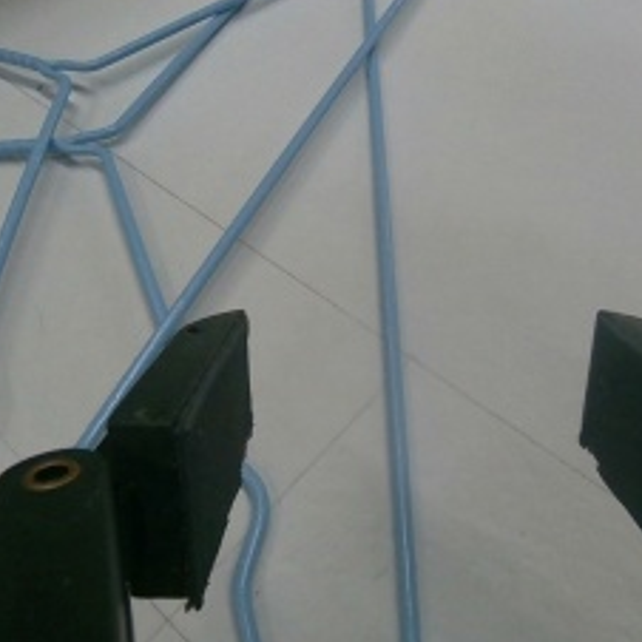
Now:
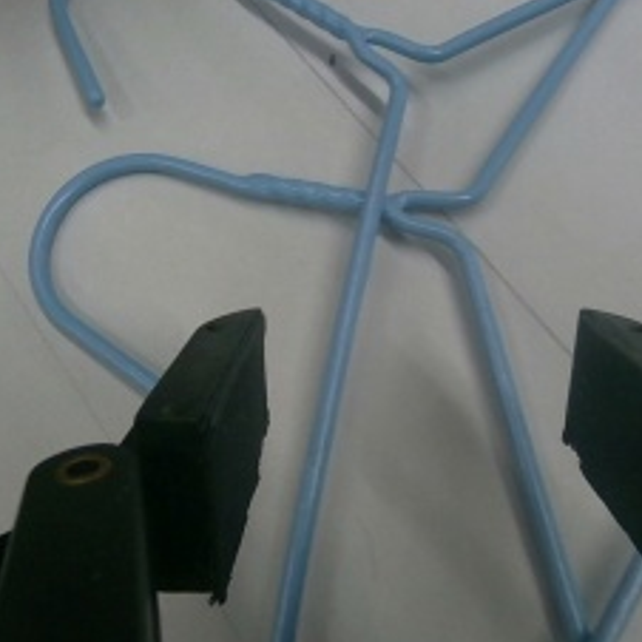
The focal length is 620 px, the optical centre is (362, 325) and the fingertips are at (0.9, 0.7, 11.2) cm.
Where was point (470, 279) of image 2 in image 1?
[111, 173]
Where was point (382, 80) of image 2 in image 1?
[56, 83]
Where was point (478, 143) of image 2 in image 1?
[125, 106]
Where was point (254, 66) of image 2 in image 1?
out of view
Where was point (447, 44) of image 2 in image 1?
[102, 57]
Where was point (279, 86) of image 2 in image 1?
[0, 103]
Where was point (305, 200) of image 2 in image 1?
[10, 151]
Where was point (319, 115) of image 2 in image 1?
[24, 111]
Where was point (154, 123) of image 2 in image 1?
out of view
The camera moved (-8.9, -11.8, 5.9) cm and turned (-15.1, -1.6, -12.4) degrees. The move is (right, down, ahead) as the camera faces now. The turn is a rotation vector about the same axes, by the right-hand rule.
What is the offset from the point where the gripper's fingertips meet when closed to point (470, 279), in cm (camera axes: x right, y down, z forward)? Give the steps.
Match in image 1: (111, 173)
Lens distortion: small
Without the rotation = (111, 173) rotated by (15.1, 1.6, 12.4) degrees = (163, -70)
Parallax in y = -70 - 279 = -349 px
Pixels from centre = -70 - 325 = -395 px
Depth = (focal length × move down - pixels from centre × move ahead) / parallax = (620 × (-11.8) - (-395) × 5.9) / (-349) = (-7316 - (-2330.5)) / (-349) = -4985.5 / (-349) = 14.3 cm
Right of the camera = (x - centre x) × depth / focal length = (470 - 362) × 14.3 / 620 = 2.5 cm
Down from the camera = (y - centre y) × depth / focal length = (279 - 325) × 14.3 / 620 = -1.1 cm
Offset = (right, down, depth) - fingertips = (2.5, -1.1, 14.3) - (0.9, 0.7, 11.2) = (1.6, -1.8, 3.1) cm
Between the fingers? no
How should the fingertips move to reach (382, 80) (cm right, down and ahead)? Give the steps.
Match in image 1: (56, 83)
Lens distortion: small
Without the rotation = (56, 83) rotated by (15.1, 1.6, 12.4) degrees = (114, -199)
Parallax in y = -199 - 80 = -279 px
Pixels from centre = -199 - 325 = -524 px
Depth = (focal length × move down - pixels from centre × move ahead) / parallax = (620 × (-11.8) - (-524) × 5.9) / (-279) = (-7316 - (-3091.6)) / (-279) = -4224.4 / (-279) = 15.1 cm
Right of the camera = (x - centre x) × depth / focal length = (382 - 362) × 15.1 / 620 = 0.5 cm
Down from the camera = (y - centre y) × depth / focal length = (80 - 325) × 15.1 / 620 = -6.0 cm
Offset = (right, down, depth) - fingertips = (0.5, -6.0, 15.1) - (0.9, 0.7, 11.2) = (-0.4, -6.7, 3.9) cm
Between the fingers? no
